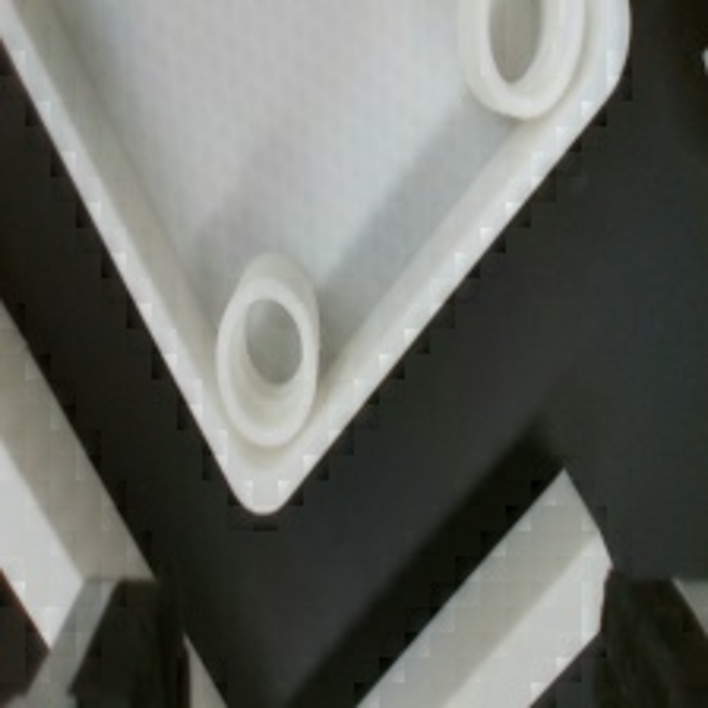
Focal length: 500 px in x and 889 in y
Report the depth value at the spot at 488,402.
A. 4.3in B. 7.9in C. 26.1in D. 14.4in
B
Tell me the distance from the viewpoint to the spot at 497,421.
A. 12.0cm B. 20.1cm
B
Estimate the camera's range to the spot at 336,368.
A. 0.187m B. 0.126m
A
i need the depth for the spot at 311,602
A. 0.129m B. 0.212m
B
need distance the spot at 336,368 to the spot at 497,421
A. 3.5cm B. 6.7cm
B
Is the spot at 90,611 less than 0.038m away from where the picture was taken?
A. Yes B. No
B
